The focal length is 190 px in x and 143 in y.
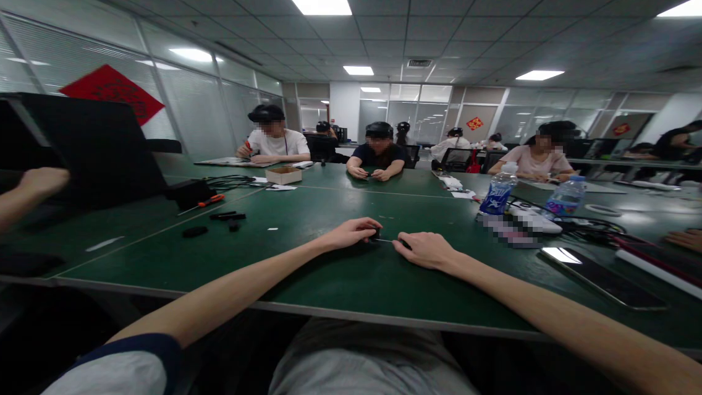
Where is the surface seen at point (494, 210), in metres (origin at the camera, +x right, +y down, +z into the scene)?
(0.457, 0.055, 0.563)

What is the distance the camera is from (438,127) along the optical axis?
4.905m

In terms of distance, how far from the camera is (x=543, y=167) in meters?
1.253

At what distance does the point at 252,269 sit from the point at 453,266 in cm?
31.3

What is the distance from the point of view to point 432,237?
0.373 meters

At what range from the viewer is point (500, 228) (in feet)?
1.722

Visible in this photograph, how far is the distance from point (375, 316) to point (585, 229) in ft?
2.250

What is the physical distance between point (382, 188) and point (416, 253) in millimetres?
599

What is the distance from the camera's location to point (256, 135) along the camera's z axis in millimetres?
1540

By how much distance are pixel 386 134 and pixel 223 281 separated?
1216 mm

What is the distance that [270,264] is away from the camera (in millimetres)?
318

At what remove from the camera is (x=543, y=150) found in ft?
3.695

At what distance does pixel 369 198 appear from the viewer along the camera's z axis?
0.768 m

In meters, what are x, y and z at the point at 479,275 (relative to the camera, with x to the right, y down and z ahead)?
(0.205, 0.164, 0.293)

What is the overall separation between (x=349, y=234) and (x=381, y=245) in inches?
3.67

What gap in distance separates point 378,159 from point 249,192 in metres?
0.881

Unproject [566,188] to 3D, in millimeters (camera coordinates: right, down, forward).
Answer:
(673, -35, 521)

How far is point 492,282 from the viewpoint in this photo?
0.920ft
